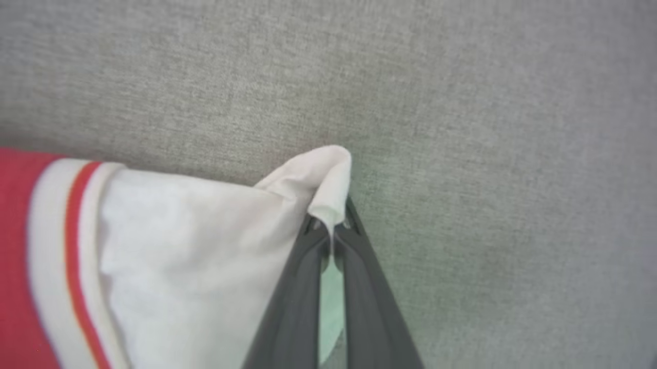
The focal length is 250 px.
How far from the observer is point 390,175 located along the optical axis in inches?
4.18

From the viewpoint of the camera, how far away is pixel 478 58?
10.8 centimetres

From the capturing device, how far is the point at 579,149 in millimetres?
120

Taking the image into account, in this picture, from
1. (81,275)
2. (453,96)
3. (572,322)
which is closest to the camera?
(81,275)

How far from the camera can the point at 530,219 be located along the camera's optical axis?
119 millimetres

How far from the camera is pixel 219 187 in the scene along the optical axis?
9.0 cm

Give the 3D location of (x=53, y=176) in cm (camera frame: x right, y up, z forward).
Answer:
(-9.3, 0.2, 8.1)

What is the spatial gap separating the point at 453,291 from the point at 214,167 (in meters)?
0.12

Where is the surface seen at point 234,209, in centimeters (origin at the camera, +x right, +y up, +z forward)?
(-3.4, -1.0, 9.1)

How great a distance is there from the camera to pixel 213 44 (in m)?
0.09

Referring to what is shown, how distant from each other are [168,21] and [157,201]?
0.07 metres

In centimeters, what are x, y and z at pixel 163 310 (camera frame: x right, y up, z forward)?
(-6.1, -4.8, 9.1)

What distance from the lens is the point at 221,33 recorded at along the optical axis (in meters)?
0.09

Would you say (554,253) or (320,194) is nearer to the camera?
(320,194)

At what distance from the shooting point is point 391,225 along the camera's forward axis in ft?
0.36

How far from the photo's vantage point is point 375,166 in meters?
0.10

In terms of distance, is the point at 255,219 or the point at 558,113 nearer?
the point at 255,219

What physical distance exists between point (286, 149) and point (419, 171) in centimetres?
5.7

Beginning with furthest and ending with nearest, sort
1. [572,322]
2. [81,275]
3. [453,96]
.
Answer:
[572,322], [453,96], [81,275]

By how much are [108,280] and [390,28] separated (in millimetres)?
145

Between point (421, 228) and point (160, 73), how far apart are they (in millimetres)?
121

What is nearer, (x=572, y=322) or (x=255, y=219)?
(x=255, y=219)

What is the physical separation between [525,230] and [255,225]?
126 mm
